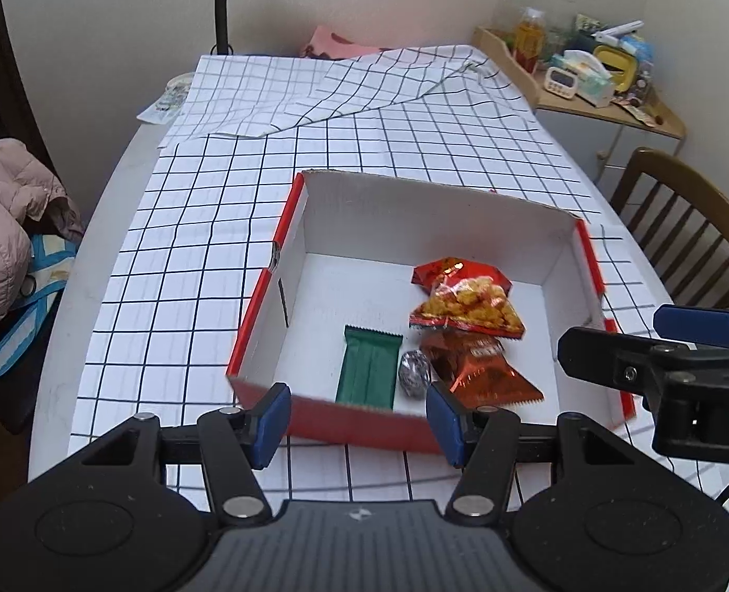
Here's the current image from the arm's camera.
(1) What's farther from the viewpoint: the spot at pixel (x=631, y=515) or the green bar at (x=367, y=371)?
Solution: green bar at (x=367, y=371)
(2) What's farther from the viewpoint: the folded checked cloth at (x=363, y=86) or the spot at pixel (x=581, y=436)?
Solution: folded checked cloth at (x=363, y=86)
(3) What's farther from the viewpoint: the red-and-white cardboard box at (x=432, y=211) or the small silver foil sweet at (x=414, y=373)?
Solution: red-and-white cardboard box
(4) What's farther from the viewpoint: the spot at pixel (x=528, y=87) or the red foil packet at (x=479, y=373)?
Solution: spot at pixel (x=528, y=87)
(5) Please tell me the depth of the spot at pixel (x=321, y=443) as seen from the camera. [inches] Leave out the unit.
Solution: 12.2
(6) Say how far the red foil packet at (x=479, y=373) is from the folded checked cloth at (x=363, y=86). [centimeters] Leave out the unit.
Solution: 64.3
